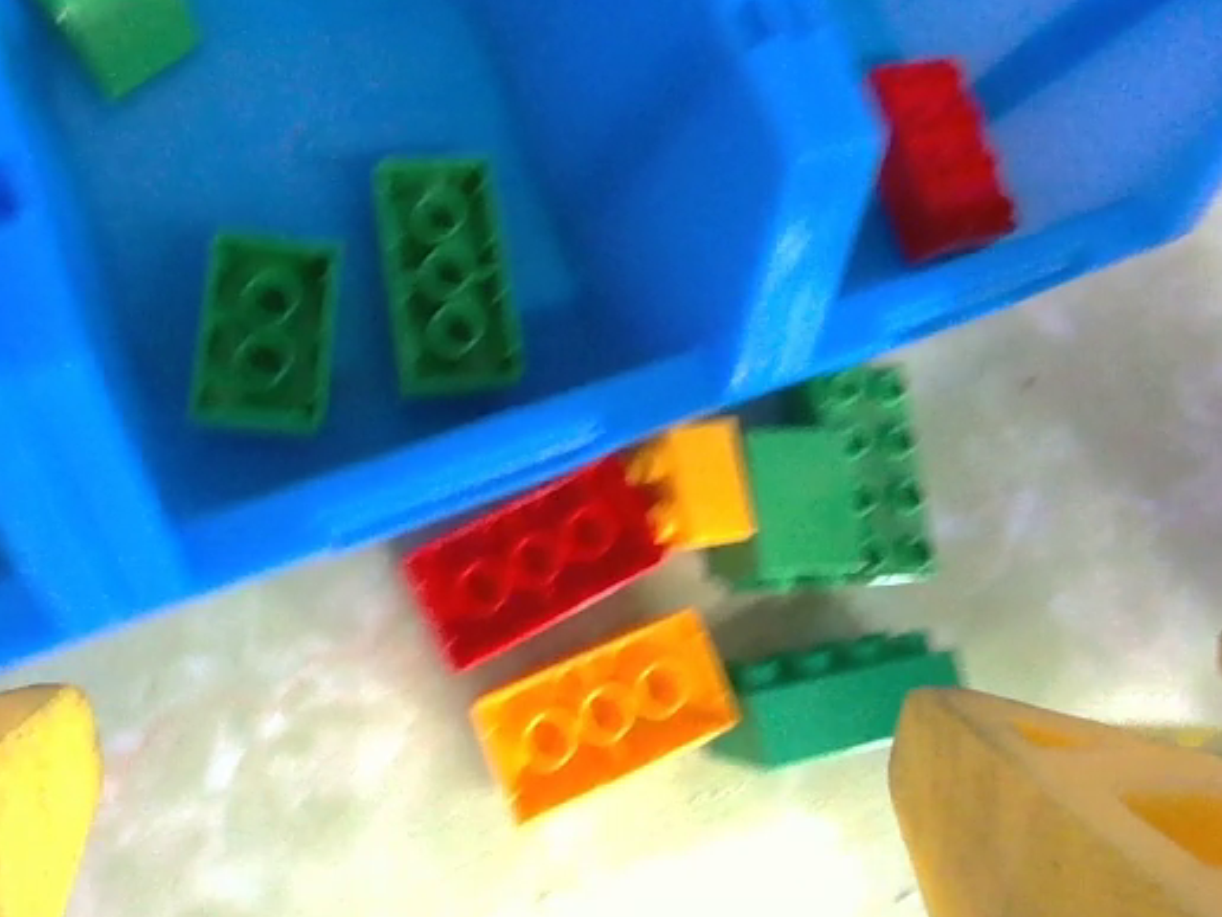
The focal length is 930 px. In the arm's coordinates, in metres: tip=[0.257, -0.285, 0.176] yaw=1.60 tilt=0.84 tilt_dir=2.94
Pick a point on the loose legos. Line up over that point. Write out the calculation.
Loose legos: at (531, 565)
Going straight down, the gripper lands at: (345, 671)
Offset right in the picture ≈ 0.045 m
Offset up in the picture ≈ 0.028 m
Picture right, in the arm's axes = (cos(yaw), sin(yaw)) = (cos(1.60), sin(1.60)) = (-0.029, 1.000)
Picture up, in the arm's axes = (-sin(yaw), cos(yaw)) = (-1.000, -0.029)
Move = offset right × picture right + offset up × picture up = 0.045 × (-0.029, 1.000) + 0.028 × (-1.000, -0.029) = (-0.029, 0.044) m
Goal = tip + move = (0.257, -0.285) + (-0.029, 0.044) = (0.228, -0.241) m
Length of the move = √((-0.029)² + 0.044²) = 0.053 m
Lined up before moving (within 0.02 m)? 0.053 ≥ 0.02, so no
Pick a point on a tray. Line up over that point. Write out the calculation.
Tray: at (768, 268)
Going straight down, the gripper lands at: (345, 671)
Offset right in the picture ≈ 0.076 m
Offset up in the picture ≈ 0.083 m
Picture right, in the arm's axes = (cos(yaw), sin(yaw)) = (cos(1.60), sin(1.60)) = (-0.029, 1.000)
Picture up, in the arm's axes = (-sin(yaw), cos(yaw)) = (-1.000, -0.029)
Move = offset right × picture right + offset up × picture up = 0.076 × (-0.029, 1.000) + 0.083 × (-1.000, -0.029) = (-0.085, 0.074) m
Goal = tip + move = (0.257, -0.285) + (-0.085, 0.074) = (0.172, -0.211) m
Length of the move = √((-0.085)² + 0.074²) = 0.113 m
Lined up before moving (within 0.02 m)? 0.113 ≥ 0.02, so no
